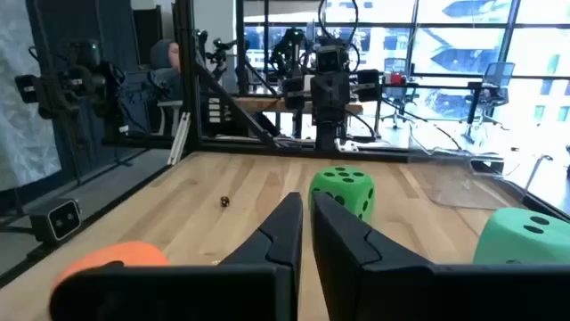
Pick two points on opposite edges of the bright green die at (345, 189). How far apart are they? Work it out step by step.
Actual size ~ 9.9 cm
Opposite edges: (312, 180), (374, 198)
Size in the image = sqrt((374 - 312)**2 + (198 - 180)**2) = 65 px
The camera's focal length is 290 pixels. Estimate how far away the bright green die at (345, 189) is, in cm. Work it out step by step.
Depth = focal length * actual size / size in the image = 290 * 9.9 / 65 = 44.2 cm
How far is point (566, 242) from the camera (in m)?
0.285
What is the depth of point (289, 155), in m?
0.773
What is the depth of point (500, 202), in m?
0.535
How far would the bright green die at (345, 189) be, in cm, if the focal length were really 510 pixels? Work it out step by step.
Depth = focal length * actual size / size in the image = 510 * 9.9 / 65 = 77.7 cm
